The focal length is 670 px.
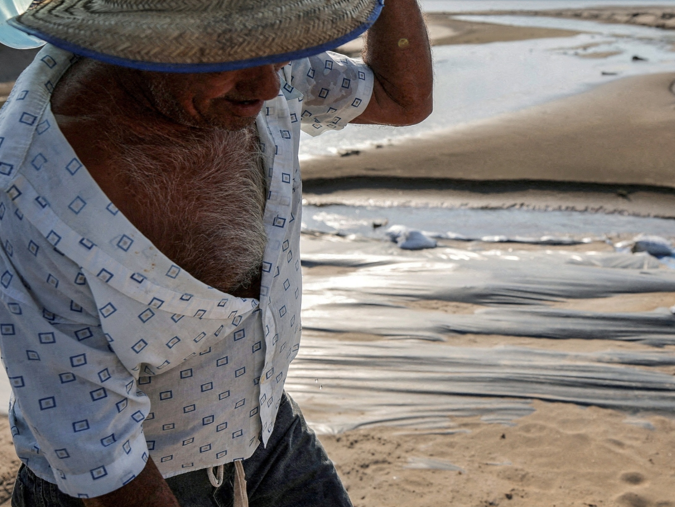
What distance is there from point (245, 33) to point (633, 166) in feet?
25.2

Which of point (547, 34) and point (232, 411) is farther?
point (547, 34)

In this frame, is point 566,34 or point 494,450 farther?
point 566,34

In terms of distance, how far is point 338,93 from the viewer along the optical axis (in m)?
1.41

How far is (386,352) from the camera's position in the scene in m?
3.16

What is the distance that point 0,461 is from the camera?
2.58 m

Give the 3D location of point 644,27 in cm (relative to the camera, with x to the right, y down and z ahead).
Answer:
(1653, -1215, 3386)

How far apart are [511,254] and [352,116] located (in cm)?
353

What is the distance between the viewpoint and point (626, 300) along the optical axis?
11.8ft

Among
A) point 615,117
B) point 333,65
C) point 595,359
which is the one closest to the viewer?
point 333,65

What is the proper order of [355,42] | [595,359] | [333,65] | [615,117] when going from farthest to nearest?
[355,42], [615,117], [595,359], [333,65]

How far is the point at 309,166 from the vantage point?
810 cm

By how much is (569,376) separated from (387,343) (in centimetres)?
84

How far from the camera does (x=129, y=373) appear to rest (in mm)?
1035

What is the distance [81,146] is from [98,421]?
1.26 feet

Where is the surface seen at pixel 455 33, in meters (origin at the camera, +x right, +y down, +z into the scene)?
(5.55, -10.35, 30.39)

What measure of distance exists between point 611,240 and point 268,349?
490 cm

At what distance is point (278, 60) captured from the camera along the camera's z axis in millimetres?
848

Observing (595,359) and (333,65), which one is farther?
(595,359)

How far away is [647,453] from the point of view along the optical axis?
2531 millimetres

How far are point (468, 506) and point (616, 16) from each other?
47577 mm

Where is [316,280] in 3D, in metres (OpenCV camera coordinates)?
(-0.12, 0.15, 4.00)

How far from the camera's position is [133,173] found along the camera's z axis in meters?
1.04
